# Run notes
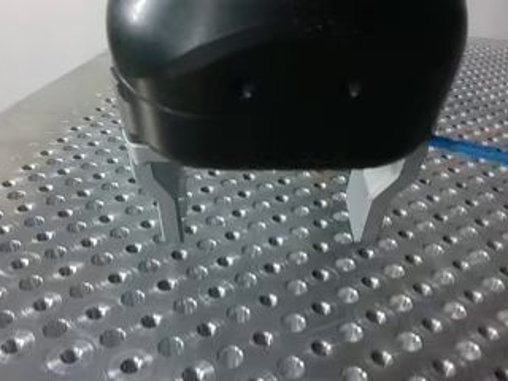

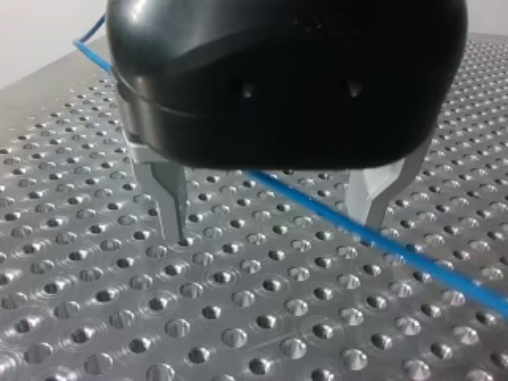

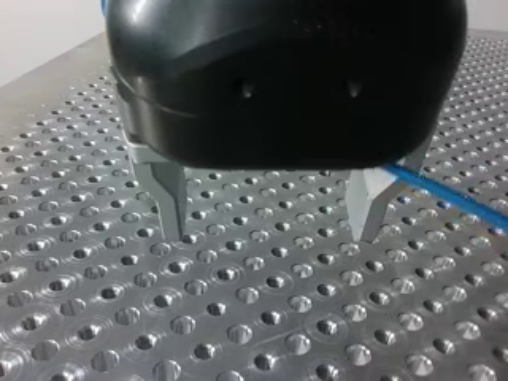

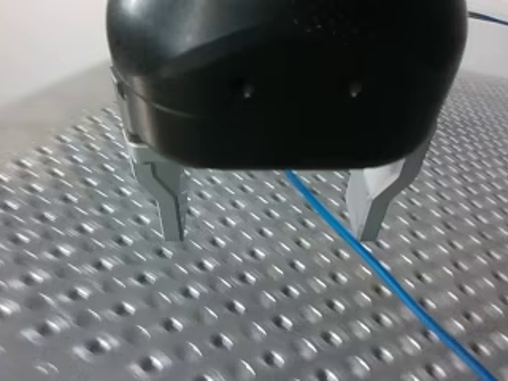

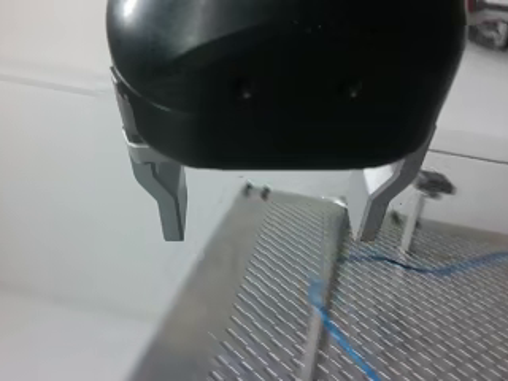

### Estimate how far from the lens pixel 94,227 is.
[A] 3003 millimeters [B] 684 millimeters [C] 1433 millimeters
C

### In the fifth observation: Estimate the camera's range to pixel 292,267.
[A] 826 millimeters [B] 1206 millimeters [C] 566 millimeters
C

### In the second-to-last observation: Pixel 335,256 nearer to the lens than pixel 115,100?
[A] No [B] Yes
B

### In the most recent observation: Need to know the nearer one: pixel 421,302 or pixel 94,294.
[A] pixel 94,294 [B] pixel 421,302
B

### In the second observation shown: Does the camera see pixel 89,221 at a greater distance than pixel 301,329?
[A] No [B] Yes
B

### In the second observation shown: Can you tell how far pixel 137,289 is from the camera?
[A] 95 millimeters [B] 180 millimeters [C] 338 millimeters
B

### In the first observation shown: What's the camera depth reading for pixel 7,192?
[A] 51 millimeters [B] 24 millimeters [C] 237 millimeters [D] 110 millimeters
C

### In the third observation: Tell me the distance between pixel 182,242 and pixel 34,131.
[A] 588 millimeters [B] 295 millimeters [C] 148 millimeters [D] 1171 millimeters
C

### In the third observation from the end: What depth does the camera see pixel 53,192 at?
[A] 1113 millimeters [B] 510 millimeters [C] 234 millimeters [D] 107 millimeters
C

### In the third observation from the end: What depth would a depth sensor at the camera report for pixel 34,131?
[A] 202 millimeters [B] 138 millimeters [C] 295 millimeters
C

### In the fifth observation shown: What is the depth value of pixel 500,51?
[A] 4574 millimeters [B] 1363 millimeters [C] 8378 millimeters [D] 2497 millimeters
B

